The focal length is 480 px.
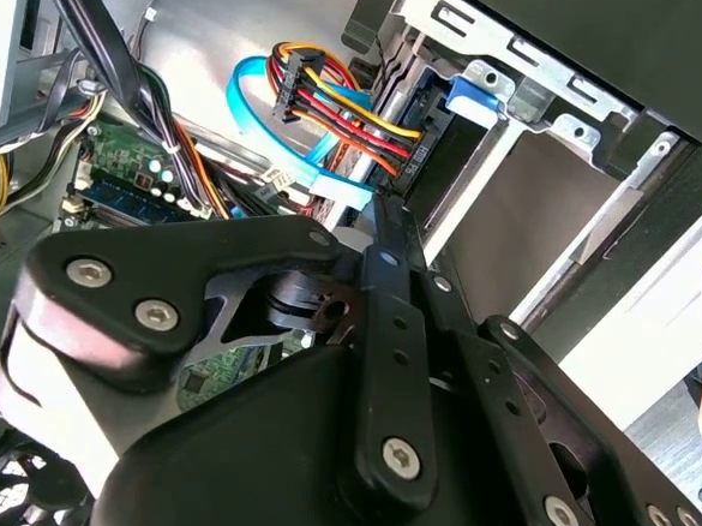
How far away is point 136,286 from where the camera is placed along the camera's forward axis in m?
0.07

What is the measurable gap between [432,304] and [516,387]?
0.03 m

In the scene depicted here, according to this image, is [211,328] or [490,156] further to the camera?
[490,156]

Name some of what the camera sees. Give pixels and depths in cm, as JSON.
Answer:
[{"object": "red-yellow-black power plug", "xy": [298, 83], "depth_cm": 15.7}]

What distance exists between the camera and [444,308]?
11.4cm

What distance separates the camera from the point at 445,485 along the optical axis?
0.235 feet

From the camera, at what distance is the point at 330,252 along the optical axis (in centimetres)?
11.1

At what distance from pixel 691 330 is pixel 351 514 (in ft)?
1.45

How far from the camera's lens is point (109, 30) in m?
0.18

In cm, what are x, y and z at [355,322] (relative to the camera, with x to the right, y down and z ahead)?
(0.1, 1.2, 9.6)

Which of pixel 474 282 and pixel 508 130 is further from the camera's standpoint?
pixel 474 282

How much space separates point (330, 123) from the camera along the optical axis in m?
0.16

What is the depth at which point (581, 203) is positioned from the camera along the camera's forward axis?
0.652 ft

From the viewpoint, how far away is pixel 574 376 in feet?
1.38

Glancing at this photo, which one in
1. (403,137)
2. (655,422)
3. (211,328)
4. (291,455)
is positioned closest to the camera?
(291,455)

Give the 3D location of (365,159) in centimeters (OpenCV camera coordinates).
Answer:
(0.5, -3.8, 17.4)

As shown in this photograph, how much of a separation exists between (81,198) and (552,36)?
296 millimetres

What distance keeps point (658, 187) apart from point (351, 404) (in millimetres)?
135
